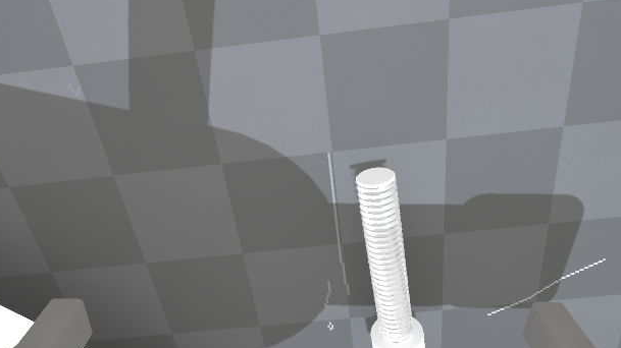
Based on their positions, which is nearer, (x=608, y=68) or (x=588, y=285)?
(x=608, y=68)

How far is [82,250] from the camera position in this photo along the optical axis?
0.404 feet

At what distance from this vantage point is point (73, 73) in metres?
0.100

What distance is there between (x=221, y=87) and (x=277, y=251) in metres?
0.050

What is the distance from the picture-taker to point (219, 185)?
114mm

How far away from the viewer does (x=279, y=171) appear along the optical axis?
4.39 inches

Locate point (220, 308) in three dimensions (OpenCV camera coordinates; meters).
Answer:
(-0.028, 0.042, 0.133)

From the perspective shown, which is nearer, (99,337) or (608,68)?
(608,68)

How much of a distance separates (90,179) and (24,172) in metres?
0.017

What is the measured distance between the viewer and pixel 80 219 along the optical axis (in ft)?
0.388

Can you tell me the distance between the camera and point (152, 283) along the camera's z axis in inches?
5.06

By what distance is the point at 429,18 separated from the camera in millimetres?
95

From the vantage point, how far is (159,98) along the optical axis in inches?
4.05

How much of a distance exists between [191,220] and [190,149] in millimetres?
22

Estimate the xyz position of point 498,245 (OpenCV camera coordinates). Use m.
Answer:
(0.054, 0.021, 0.122)
